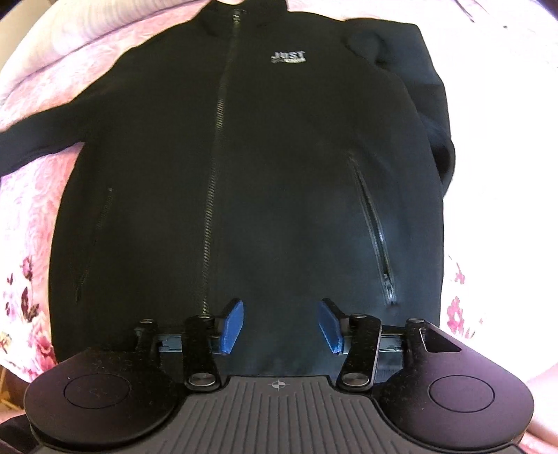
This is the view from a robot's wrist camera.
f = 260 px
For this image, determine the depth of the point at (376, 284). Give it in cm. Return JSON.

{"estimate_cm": 18.4}

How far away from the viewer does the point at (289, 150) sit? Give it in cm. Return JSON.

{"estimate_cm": 19.6}

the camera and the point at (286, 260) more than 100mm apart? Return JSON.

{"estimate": true}

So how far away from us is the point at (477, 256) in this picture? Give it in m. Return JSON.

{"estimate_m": 0.228}

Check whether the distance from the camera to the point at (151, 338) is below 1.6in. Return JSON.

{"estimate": false}

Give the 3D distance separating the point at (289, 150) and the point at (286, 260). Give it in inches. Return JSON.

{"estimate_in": 3.4}

